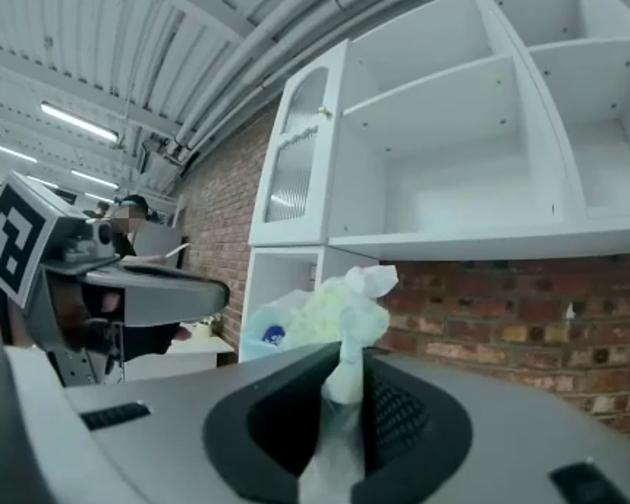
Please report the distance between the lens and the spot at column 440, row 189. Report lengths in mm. about 515 mm
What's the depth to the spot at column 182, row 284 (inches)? about 6.0 in
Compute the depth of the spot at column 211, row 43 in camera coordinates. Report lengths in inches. about 53.5 in
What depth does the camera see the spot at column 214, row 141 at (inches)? about 96.5 in
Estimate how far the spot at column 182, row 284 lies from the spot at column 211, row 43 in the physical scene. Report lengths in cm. about 229.5 cm
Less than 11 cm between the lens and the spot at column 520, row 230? nope
